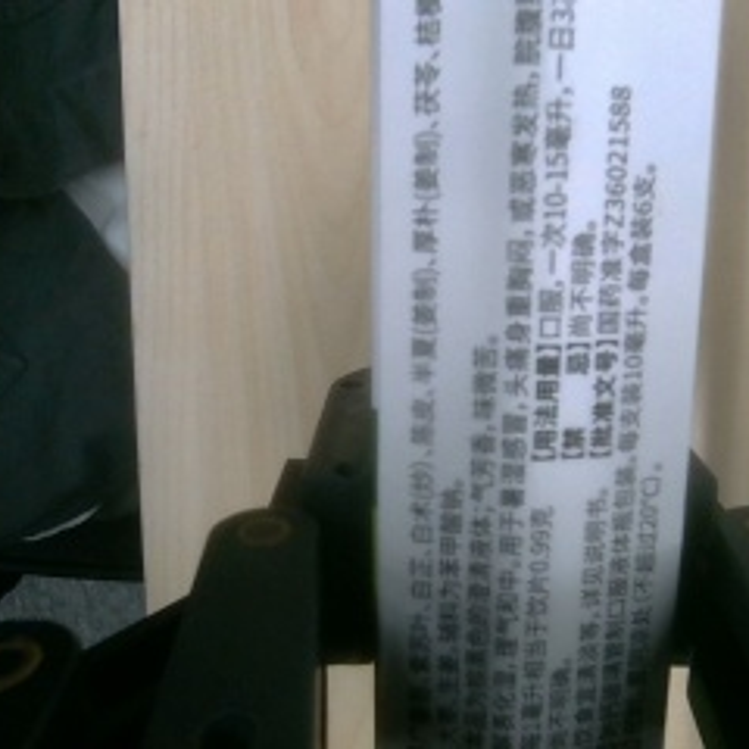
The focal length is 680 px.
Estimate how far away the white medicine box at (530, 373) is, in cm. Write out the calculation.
Real size ≈ 3.1 cm
Endpoints: (376, 372), (694, 375)
Apparent size = √((694 - 376)² + (375 - 372)²) = 318 px
Depth = focal length · real size / apparent size = 680 · 3.1 / 318 = 6.6 cm
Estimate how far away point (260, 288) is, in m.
0.208
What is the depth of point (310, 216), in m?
0.205
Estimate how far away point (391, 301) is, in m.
0.063
